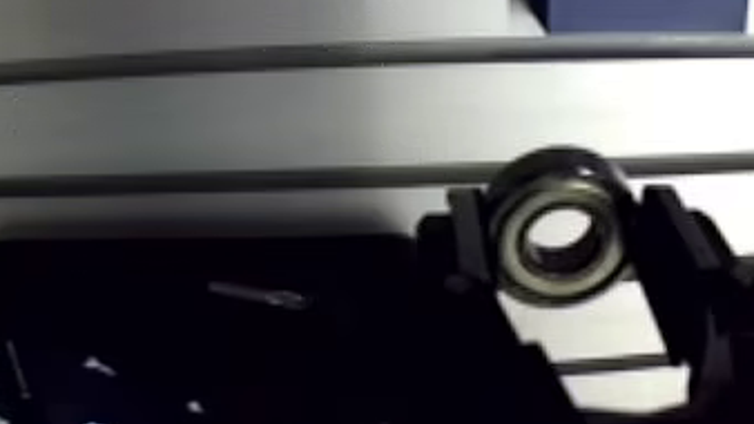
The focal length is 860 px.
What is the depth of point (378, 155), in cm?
32.9
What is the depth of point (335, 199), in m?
0.34
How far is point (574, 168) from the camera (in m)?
0.17
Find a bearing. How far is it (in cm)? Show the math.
Pixel: (556, 175)
Edge pixels: (552, 147), (569, 305)
Size in the image = sqrt((569 - 552)^2 + (305 - 147)^2) = 159 px
True size ≈ 3.5 cm
Distance from the camera = focal length * true size / size in the image = 860 * 3.5 / 159 = 18.9 cm
